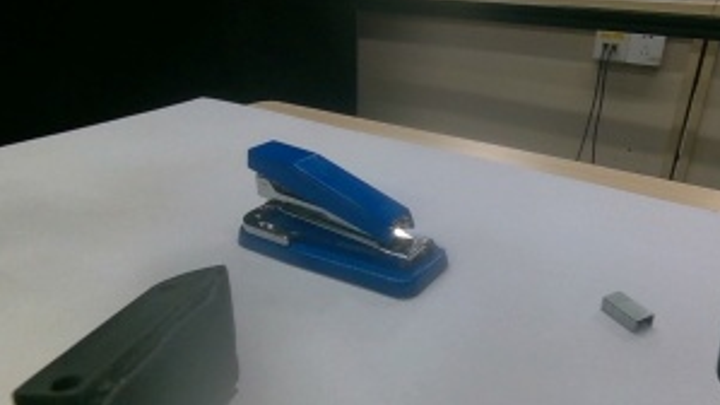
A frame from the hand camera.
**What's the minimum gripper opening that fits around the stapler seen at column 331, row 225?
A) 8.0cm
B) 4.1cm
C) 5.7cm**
C

